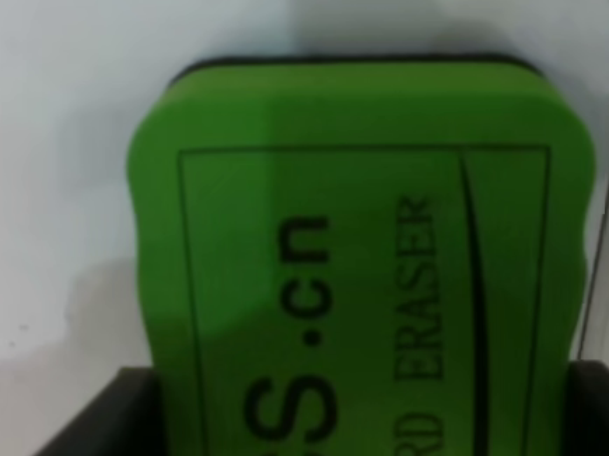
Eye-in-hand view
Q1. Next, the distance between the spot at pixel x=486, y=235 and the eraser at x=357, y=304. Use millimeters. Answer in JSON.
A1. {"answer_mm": 18}

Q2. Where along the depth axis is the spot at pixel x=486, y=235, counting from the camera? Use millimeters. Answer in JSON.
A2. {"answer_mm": 104}

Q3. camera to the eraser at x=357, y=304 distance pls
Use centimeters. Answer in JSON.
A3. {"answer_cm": 11}

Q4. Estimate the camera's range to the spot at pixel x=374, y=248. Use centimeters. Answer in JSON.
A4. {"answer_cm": 10}

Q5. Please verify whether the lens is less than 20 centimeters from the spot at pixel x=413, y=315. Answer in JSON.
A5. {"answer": true}

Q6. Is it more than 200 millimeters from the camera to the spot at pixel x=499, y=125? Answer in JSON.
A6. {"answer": false}

